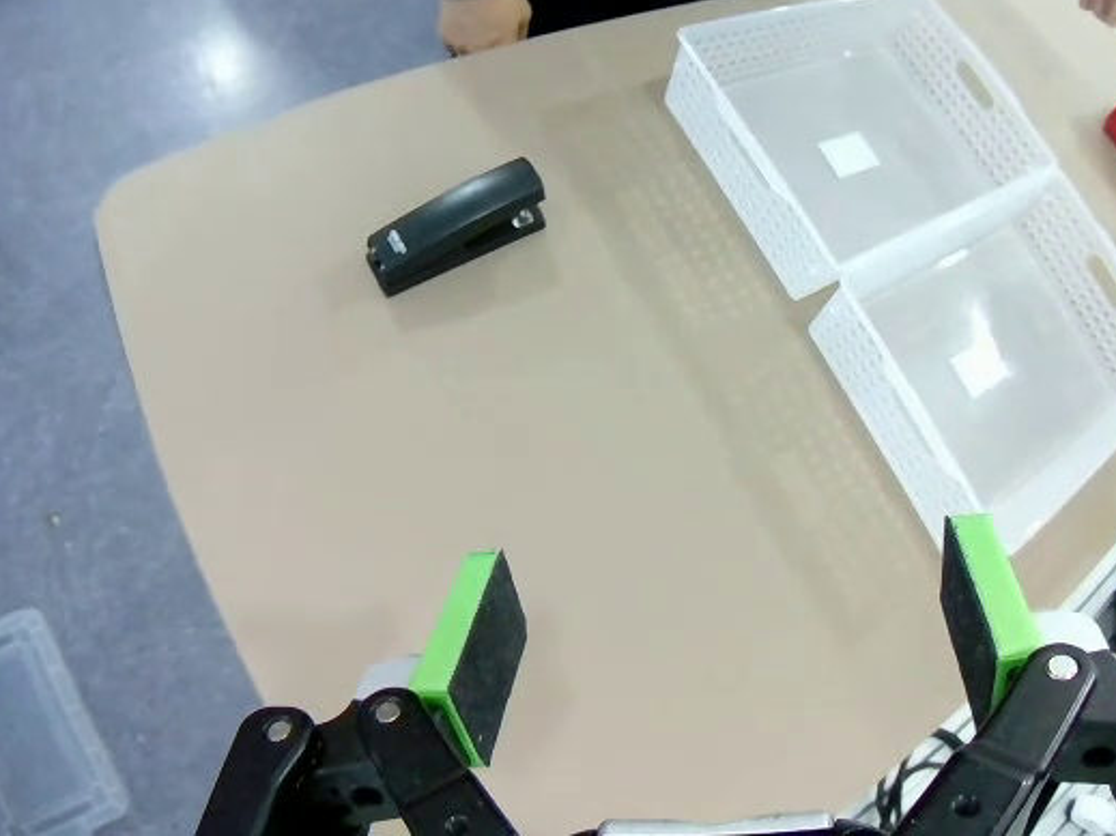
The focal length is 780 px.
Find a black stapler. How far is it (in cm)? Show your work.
Pixel: (484, 213)
Opposite edges: (371, 264), (542, 188)
Size in pixels = sqrt((542 - 371)^2 + (264 - 188)^2) = 187 px
Actual size: about 11.6 cm
Depth = focal length * actual size / size in pixels = 780 * 11.6 / 187 = 48.4 cm
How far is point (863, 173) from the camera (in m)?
0.63
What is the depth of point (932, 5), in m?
0.65
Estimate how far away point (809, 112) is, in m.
0.64
